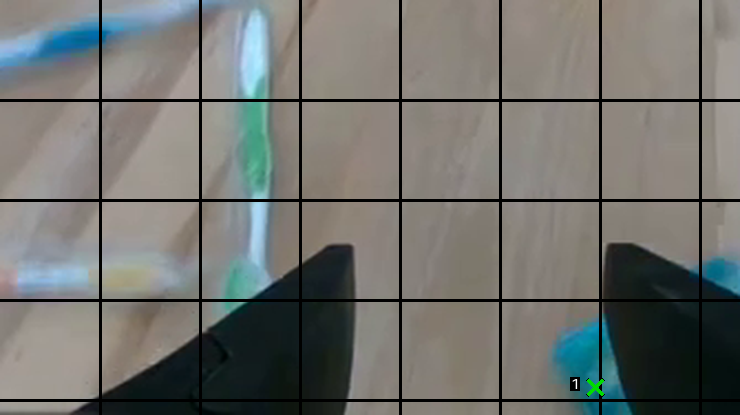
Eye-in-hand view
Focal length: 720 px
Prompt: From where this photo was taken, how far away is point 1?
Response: Maybe 20.4 cm.

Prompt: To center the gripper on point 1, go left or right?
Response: Going by the photo, right.

